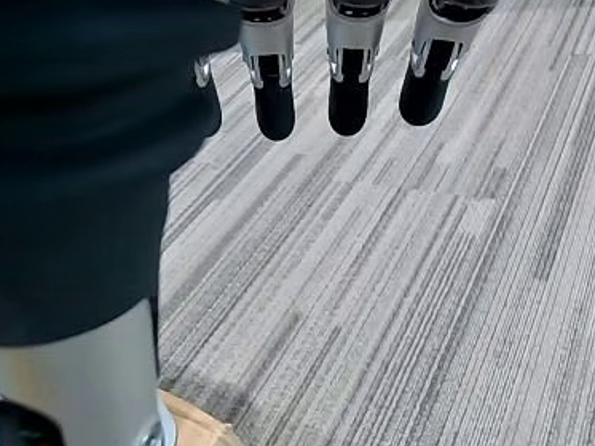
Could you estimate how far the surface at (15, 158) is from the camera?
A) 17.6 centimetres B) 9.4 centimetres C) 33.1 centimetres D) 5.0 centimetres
D

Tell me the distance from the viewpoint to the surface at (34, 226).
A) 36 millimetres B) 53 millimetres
B

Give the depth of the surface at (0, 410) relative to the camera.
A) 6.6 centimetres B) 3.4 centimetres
A

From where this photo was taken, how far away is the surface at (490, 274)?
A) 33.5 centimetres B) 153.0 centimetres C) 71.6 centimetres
C

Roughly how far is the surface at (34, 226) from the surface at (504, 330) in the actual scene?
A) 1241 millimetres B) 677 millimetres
B

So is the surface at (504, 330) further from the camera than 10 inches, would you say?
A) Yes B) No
A

